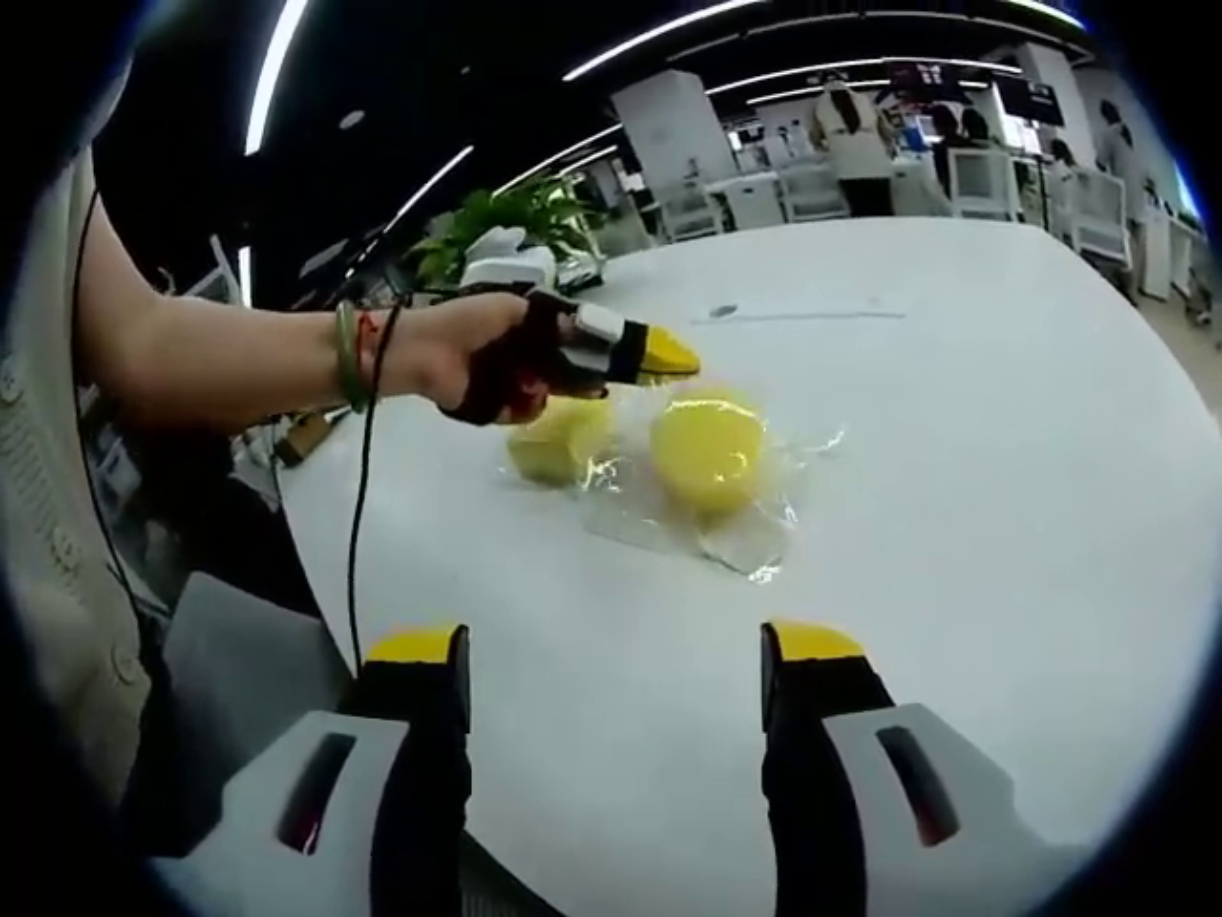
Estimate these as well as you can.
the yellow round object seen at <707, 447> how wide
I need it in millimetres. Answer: about 75 millimetres
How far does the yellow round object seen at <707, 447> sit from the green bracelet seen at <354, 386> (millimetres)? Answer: about 231 millimetres
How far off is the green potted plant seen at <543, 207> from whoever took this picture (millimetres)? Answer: about 698 millimetres
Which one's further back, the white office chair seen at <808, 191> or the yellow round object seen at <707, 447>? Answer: the white office chair
